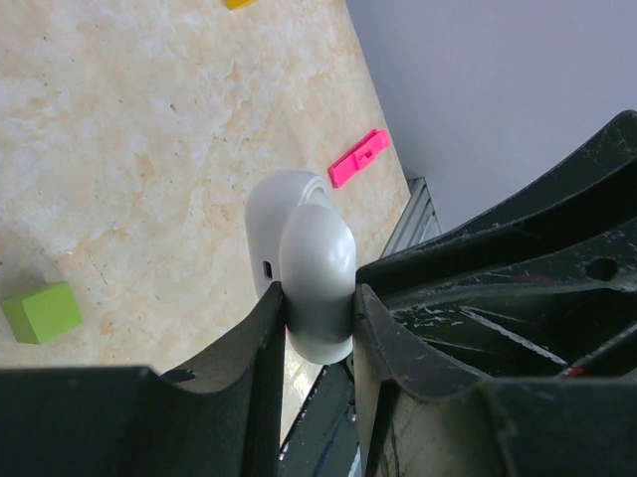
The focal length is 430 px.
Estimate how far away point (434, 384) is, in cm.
7.1
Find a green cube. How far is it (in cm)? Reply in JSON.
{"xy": [43, 310], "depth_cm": 22.2}
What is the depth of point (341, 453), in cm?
47.8
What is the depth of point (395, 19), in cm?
62.2
